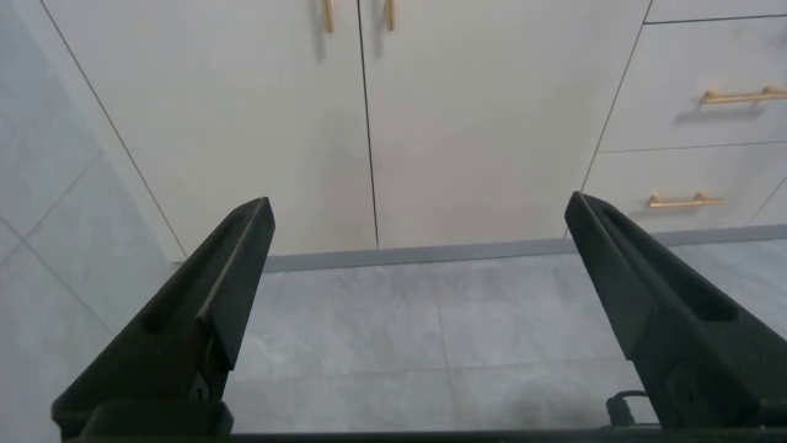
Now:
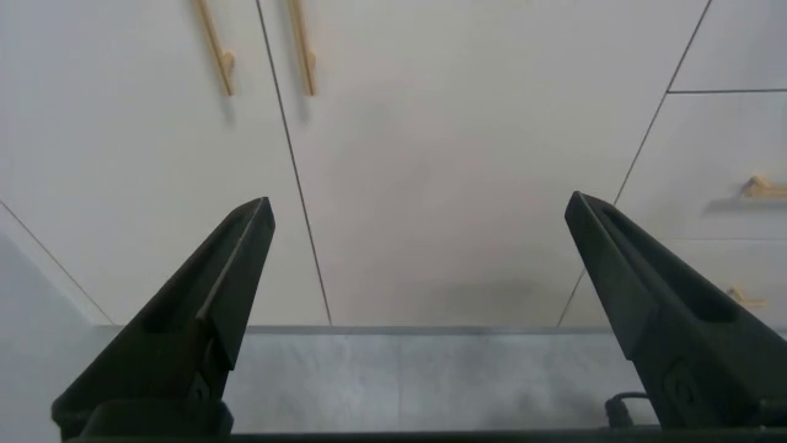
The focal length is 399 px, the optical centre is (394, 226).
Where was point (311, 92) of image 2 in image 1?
[391, 28]
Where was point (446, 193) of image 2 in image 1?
[480, 112]
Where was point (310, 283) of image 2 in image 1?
[365, 204]
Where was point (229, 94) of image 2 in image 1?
[327, 31]
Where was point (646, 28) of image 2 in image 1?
out of view
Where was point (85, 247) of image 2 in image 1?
[183, 178]
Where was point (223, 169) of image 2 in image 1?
[311, 97]
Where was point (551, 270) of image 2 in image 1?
[558, 181]
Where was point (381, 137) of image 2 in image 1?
[435, 64]
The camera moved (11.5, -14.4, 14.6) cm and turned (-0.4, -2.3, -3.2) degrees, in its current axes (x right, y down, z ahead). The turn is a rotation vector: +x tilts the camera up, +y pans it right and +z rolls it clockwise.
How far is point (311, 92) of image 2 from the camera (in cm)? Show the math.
Match in image 1: (391, 28)
Lens distortion: small
Corrected for the turn = (391, 28) rotated by (0.4, 2.3, 3.2) degrees = (418, 25)
Disparity in x = 418 − 311 = 107 px
Pixels from centre = 418 − 394 = 24 px
Depth = (focal length × move right − pixels from centre × move ahead) ÷ disparity = (399 × 11.5 − 24 × 14.6) ÷ 107 = (4588.5 − 350.4) ÷ 107 = 4238.1 ÷ 107 = 39.6 cm
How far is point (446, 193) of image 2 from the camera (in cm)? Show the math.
Match in image 1: (480, 112)
Lens distortion: small
Corrected for the turn = (480, 112) rotated by (0.4, 2.3, 3.2) degrees = (504, 113)
Disparity in y = 113 − 193 = -80 px
Pixels from centre = 113 − 226 = -113 px
Depth = (focal length × move down − pixels from centre × move ahead) ÷ disparity = (399 × (-14.4) − (-113) × 14.6) ÷ (-80) = (-5745.6 − (-1649.8)) ÷ (-80) = -4095.8 ÷ (-80) = 51.2 cm
